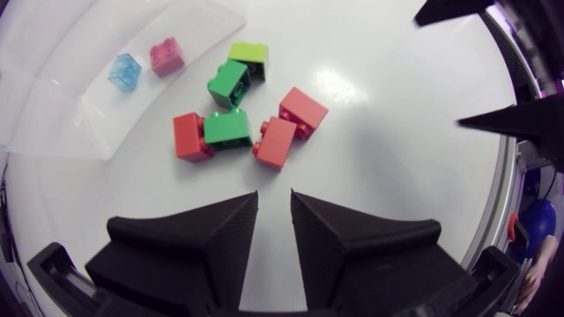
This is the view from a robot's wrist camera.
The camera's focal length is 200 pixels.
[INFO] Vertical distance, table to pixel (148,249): 12 cm
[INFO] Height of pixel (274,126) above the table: 3 cm
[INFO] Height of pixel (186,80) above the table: 0 cm
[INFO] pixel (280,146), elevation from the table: 3 cm
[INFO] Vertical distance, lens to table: 16 cm
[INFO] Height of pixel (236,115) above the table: 3 cm
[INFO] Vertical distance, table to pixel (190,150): 3 cm
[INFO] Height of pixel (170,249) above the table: 12 cm
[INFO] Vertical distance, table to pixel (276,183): 0 cm
